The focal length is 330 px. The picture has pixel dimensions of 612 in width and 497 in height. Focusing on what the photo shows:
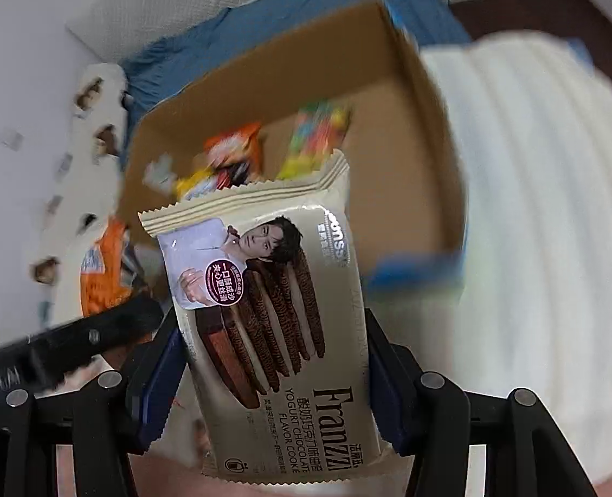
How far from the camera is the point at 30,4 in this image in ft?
2.542

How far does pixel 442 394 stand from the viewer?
7.3cm

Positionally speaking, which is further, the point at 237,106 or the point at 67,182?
the point at 67,182

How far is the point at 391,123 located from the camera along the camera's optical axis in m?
0.301

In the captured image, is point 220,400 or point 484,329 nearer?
point 220,400

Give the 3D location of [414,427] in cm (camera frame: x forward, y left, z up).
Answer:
(6.8, -2.7, -4.3)

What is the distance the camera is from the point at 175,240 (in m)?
0.095

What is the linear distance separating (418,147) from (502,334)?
178mm

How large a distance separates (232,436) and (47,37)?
1.706 meters

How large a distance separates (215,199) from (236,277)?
23 mm

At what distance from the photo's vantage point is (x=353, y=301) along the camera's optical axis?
0.093 m

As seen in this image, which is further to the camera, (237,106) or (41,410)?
(237,106)

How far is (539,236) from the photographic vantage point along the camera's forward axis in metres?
0.218

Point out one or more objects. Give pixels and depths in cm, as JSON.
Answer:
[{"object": "beige Franzzi cookie packet", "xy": [272, 321], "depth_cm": 9.4}]

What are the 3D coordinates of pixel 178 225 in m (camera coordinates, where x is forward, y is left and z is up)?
(0.095, 0.038, 0.007)

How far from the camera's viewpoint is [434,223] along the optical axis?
258mm

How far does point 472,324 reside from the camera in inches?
8.99

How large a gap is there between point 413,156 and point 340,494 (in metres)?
0.310
